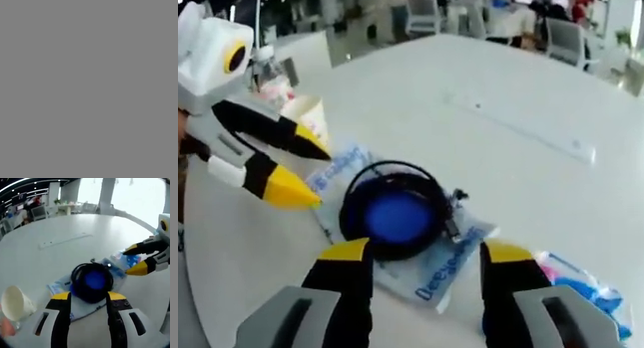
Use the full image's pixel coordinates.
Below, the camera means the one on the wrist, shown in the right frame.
Query: How far does the spot at 473,213 lie from the point of view of this shot, in cm? Answer in JSON.
Result: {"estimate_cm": 22.4}
Query: The spot at 325,110 farther than the long flat strip seen at 520,129 by, in cm? Answer in JSON.
Result: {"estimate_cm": 9.4}
Query: How much is the distance from the spot at 486,231 to the spot at 354,29, in cm? Answer in JSON.
Result: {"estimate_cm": 499.1}
Query: From where the camera sits, does the spot at 459,278 lie nearer than the spot at 420,159? Answer in JSON.
Result: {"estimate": true}
Query: What depth would a depth sensor at the camera report for the spot at 354,29, in cm? Answer in JSON.
Result: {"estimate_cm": 375.5}
